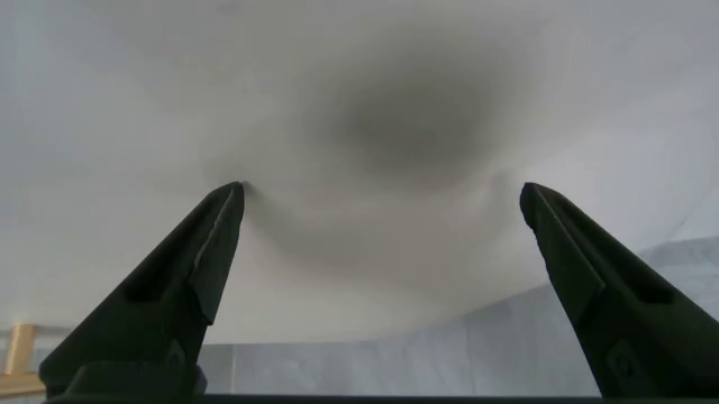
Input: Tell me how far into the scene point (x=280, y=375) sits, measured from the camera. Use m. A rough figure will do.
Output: 0.82 metres
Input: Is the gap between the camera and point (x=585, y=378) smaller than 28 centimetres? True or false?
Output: False
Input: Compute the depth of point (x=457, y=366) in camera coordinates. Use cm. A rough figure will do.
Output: 64 centimetres
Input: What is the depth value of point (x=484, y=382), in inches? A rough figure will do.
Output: 24 inches
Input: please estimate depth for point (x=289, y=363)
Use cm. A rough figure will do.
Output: 82 centimetres
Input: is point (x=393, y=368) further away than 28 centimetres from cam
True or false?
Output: True
